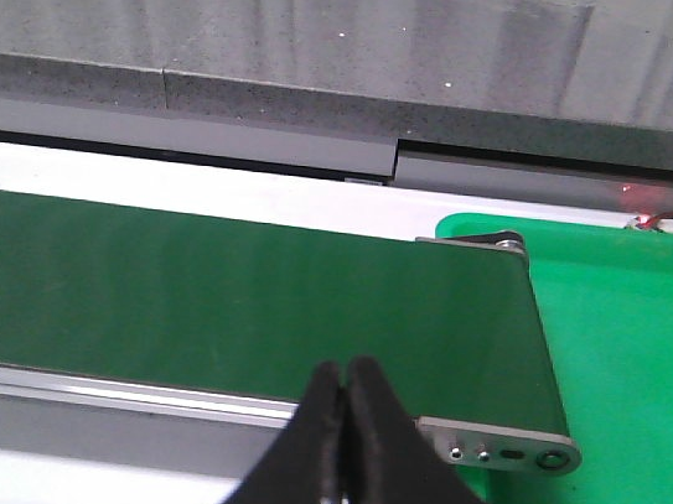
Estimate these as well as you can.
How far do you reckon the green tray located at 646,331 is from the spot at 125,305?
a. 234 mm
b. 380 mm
b
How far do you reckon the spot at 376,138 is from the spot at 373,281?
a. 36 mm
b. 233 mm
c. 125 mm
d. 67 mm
b
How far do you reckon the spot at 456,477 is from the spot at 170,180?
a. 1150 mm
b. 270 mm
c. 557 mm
c
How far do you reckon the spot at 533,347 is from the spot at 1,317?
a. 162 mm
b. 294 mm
b
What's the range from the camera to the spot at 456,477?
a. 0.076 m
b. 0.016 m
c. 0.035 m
a
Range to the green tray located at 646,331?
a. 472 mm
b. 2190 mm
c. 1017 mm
a
